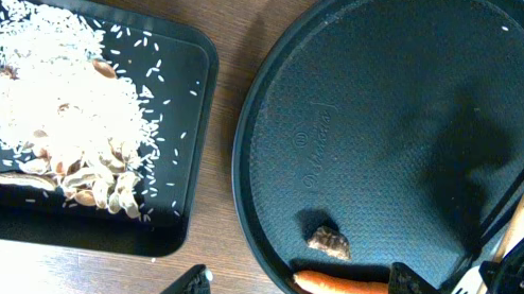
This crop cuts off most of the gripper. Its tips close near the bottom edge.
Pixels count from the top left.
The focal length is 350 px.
**Question:** In the photo, does the shallow black tray at x=418, y=89 appear to the left of the hand? Yes or no?
**Answer:** No

**Question:** What is the projected distance from the fingertips to the shallow black tray at x=418, y=89 along the approach direction? Tell me briefly.
**Answer:** Still 25.3cm.

